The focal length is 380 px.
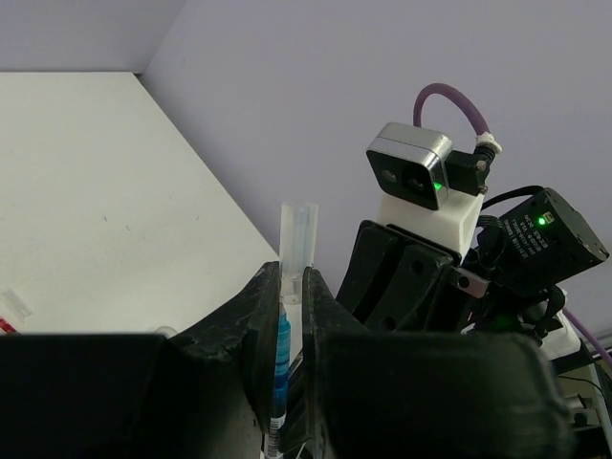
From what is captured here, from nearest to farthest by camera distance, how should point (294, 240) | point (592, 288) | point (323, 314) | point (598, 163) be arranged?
point (323, 314) < point (294, 240) < point (598, 163) < point (592, 288)

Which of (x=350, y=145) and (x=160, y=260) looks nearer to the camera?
(x=160, y=260)

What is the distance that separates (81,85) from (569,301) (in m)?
0.983

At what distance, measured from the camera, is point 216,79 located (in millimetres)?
800

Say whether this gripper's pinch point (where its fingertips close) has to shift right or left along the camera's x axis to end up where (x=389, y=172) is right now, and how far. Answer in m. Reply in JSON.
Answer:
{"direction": "right", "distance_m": 0.053}

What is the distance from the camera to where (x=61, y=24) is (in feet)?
2.009

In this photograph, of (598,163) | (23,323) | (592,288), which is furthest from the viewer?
(592,288)

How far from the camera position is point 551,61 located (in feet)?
1.860

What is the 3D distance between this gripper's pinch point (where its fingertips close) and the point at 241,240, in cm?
65.7

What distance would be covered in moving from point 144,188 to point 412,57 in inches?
20.77

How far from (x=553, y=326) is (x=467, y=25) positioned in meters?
0.498

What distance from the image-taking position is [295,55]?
2.357 ft

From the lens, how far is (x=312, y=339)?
0.076 metres

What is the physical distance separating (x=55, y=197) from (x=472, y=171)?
59.0 cm

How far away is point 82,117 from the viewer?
67.0 cm

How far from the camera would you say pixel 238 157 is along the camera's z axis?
2.775ft

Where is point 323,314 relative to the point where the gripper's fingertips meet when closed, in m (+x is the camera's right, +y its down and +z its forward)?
(0.010, 0.004, -0.056)

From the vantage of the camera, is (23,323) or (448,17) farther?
(448,17)

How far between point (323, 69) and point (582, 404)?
879mm

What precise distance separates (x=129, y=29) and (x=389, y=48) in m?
0.499

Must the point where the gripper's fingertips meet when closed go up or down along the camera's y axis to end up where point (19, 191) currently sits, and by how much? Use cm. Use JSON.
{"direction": "up", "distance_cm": 7.5}

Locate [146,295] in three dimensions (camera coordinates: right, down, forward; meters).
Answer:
(-0.247, 0.096, 0.579)

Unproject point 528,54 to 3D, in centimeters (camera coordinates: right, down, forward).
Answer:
(34.4, -27.7, 57.5)

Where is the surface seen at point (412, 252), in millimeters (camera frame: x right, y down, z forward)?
(57, 11, 199)

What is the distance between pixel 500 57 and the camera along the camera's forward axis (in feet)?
1.938

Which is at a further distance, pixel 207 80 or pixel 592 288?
pixel 207 80

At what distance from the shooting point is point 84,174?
612 mm
